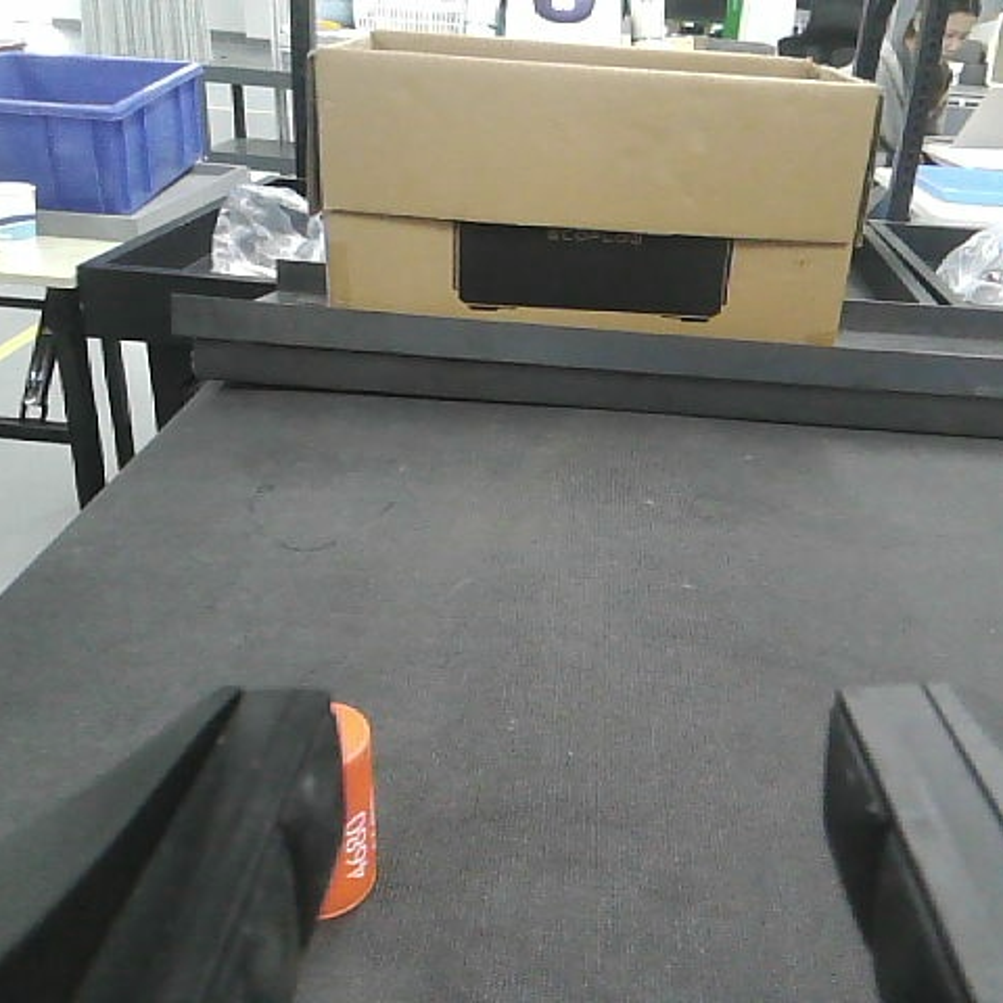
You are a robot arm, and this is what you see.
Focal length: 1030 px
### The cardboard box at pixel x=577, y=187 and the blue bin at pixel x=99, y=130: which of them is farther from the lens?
The blue bin

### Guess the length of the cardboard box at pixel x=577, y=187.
0.455 meters

